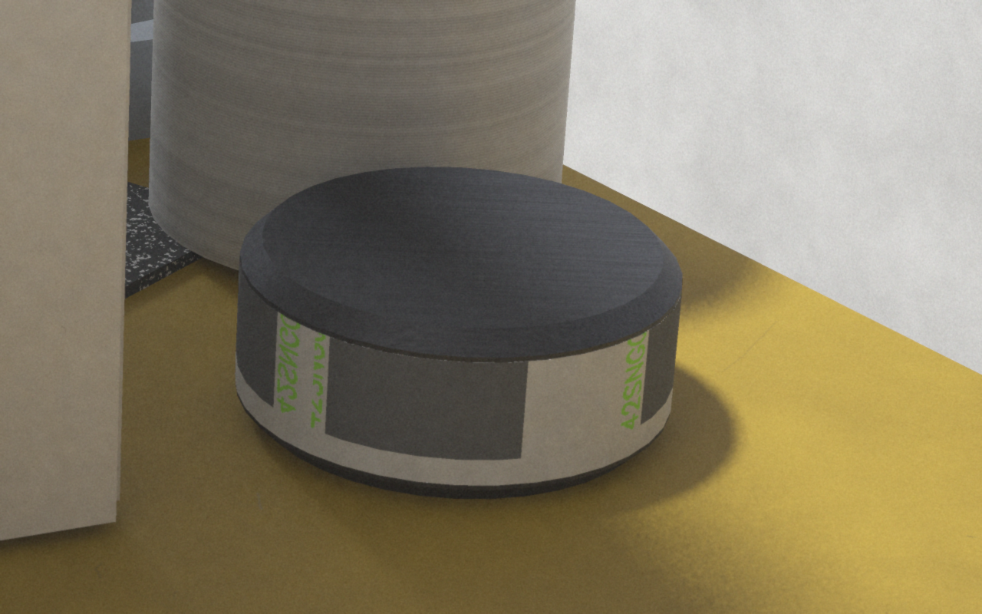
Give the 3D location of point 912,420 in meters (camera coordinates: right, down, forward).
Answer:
(0.083, 0.023, 0.686)

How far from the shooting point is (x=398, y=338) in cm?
62.8

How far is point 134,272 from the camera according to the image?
719 mm

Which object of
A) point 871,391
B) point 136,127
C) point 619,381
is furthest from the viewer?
point 136,127

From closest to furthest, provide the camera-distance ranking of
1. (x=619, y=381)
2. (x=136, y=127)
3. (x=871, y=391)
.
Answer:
(x=619, y=381) → (x=871, y=391) → (x=136, y=127)

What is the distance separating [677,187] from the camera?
1.205 meters

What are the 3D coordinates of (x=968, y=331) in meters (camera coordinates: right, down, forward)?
(0.153, 0.008, 1.111)

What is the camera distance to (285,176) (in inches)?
27.98

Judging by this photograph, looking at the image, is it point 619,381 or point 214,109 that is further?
point 214,109

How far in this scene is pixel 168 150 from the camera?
73.1 centimetres

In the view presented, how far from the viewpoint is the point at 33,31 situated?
57.4 cm

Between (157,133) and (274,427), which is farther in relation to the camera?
(157,133)

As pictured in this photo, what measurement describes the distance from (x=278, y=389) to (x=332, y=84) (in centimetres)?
8.1

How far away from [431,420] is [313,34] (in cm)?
10.2

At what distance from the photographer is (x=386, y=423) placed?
634 millimetres

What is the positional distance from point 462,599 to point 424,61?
0.137 meters

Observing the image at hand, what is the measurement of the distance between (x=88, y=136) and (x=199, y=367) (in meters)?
0.109

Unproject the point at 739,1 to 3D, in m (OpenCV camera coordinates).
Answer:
(0.083, -0.102, 1.160)

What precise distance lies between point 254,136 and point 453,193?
1.95 inches

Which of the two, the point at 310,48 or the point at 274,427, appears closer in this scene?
the point at 274,427

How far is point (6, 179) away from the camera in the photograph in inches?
22.95

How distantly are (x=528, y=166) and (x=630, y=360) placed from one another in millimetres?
96

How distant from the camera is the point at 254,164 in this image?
2.338 ft
